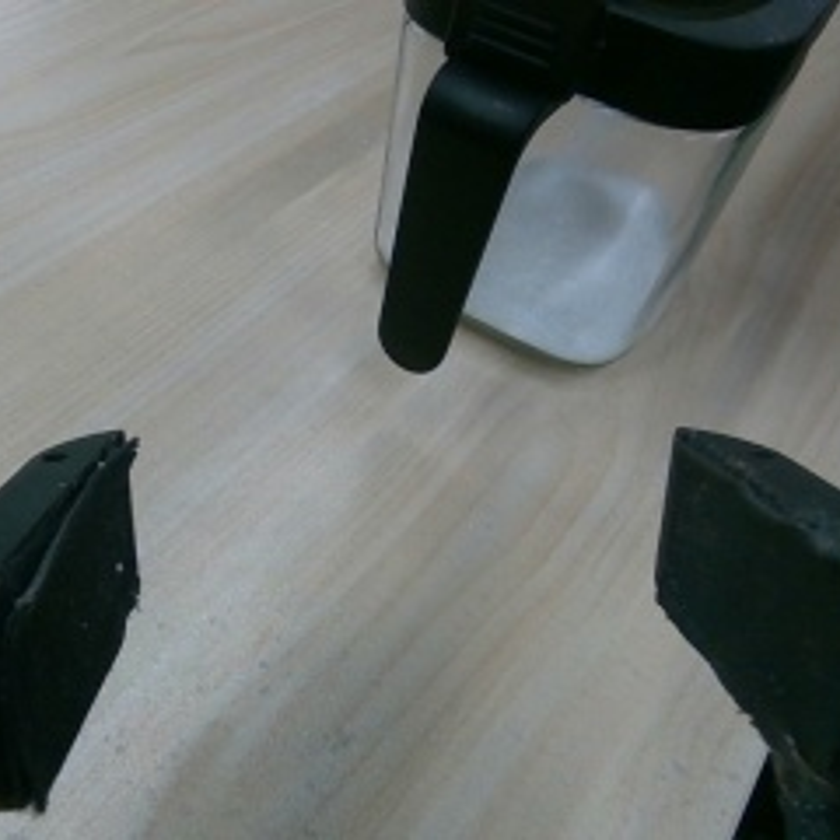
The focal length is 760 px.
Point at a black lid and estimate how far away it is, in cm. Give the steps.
Location: (691, 61)
Opposite edges: (586, 64), (796, 64)
Size in pixels = 796 - 586 = 210 px
True size: about 3.6 cm
Distance = focal length * true size / size in pixels = 760 * 3.6 / 210 = 13.0 cm
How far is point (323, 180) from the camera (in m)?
0.23
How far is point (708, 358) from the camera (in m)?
0.19
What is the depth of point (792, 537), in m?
0.07
